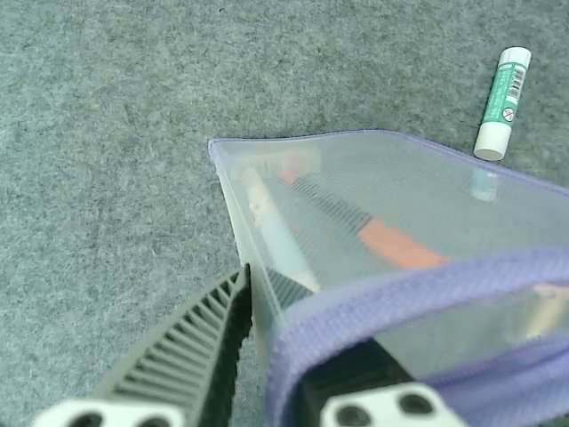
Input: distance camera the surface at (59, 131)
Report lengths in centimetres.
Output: The surface at (59, 131) appears at a camera distance of 26.9cm.
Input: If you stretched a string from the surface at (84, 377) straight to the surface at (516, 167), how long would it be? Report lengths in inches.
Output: The real-world distance between the surface at (84, 377) and the surface at (516, 167) is approximately 13.1in.
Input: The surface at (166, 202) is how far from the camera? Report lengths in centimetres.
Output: Measured from the camera, the surface at (166, 202) is 27.1cm away.
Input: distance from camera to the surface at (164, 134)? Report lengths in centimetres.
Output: Looking through the camera, the surface at (164, 134) is about 27.6cm away.
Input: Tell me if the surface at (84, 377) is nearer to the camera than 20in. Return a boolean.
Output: True
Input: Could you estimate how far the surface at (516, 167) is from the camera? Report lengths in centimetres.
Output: The surface at (516, 167) sits 29.9cm from the camera.
